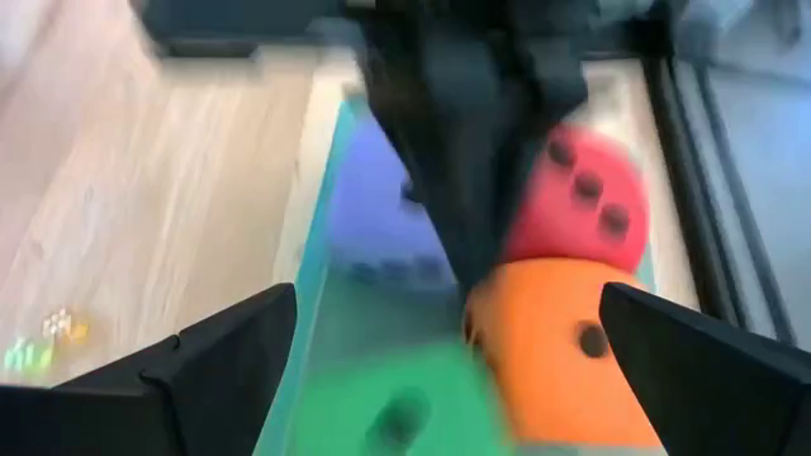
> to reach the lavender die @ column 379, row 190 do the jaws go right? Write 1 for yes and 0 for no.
0
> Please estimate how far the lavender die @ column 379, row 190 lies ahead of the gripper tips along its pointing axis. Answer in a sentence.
For the fingertips to be even with the lavender die @ column 379, row 190, the arm must advance 0.100 metres.
